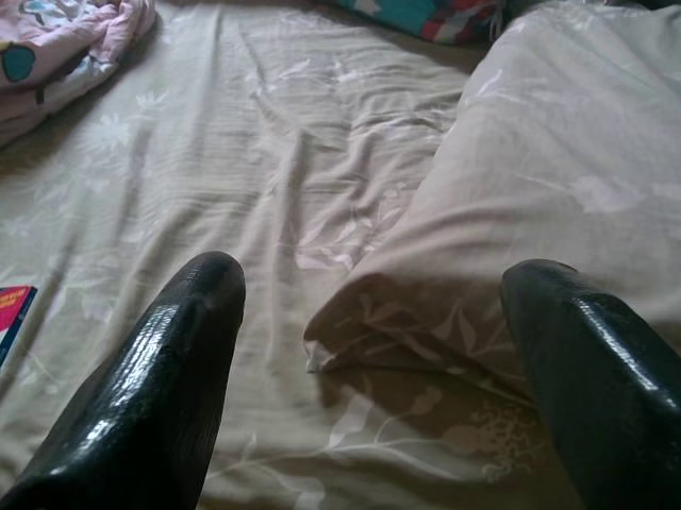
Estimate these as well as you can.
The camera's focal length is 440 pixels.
As far as I can tell, the surface at (661,230) is 34 cm from the camera.
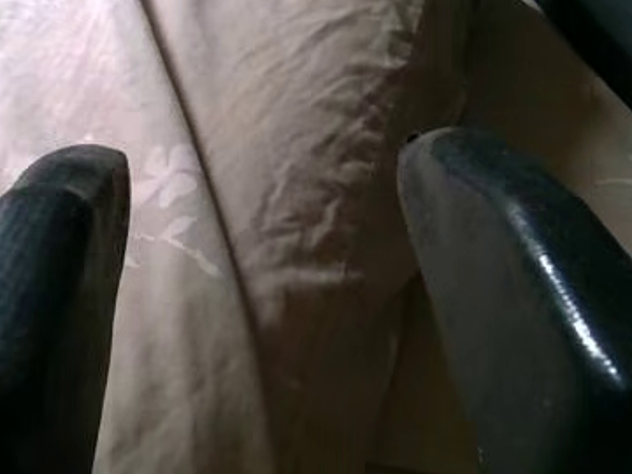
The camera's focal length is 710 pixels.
As far as I can tell, the surface at (504,281) is 7 cm from the camera.
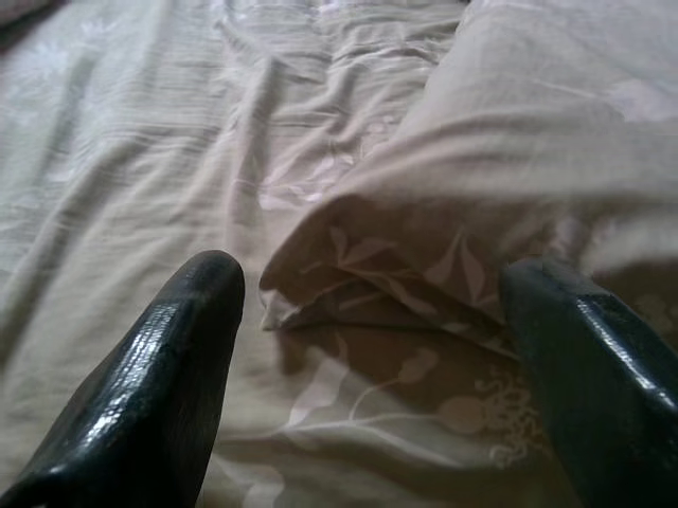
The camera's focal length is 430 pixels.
As far as I can tell, the surface at (575,56) is 33 cm from the camera.
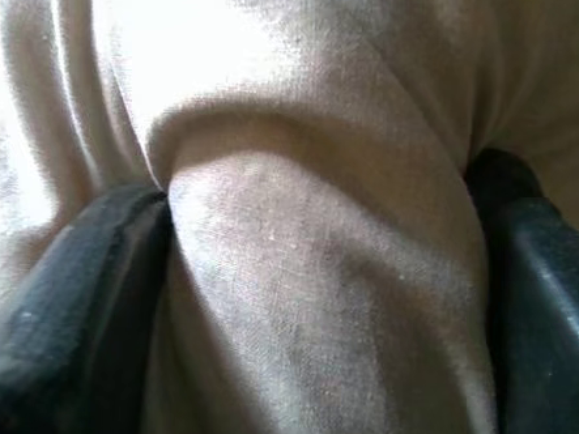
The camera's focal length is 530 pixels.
As far as I can tell, the surface at (195,336) is 7 cm from the camera.
